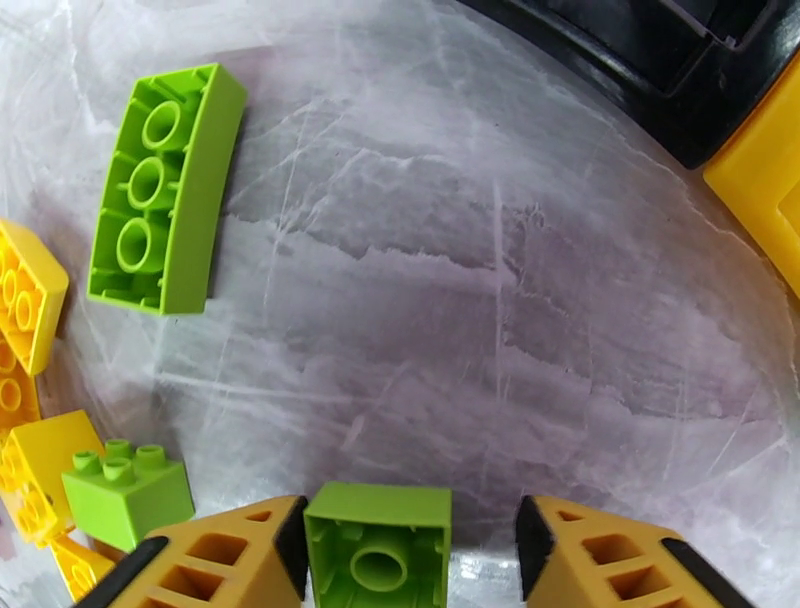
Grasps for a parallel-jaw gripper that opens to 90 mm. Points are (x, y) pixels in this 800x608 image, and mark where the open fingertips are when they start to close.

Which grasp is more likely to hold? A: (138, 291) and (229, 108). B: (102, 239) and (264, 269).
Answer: B

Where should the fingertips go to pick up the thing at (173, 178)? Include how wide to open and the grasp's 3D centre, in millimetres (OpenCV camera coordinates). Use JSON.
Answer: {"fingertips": [[97, 197], [307, 187]], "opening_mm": 80, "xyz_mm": [-65, -33, 102]}

